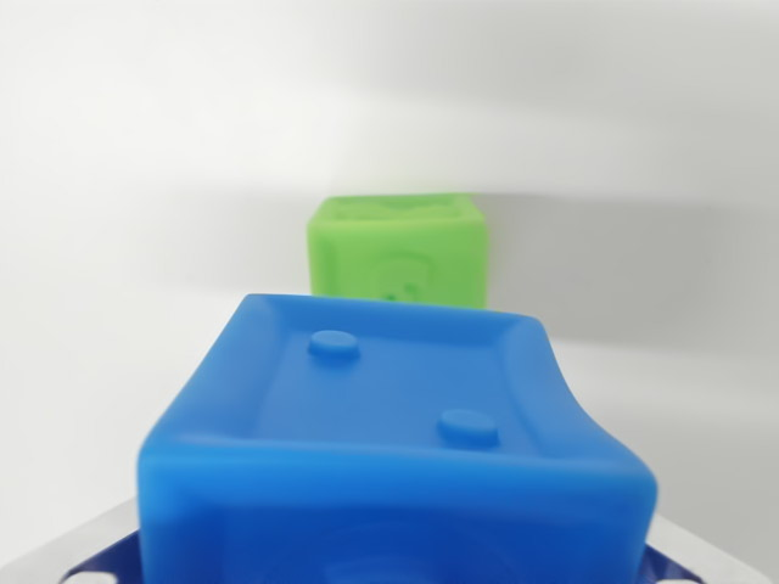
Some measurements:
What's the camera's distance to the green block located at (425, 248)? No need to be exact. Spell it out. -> One hundred eighty-four millimetres
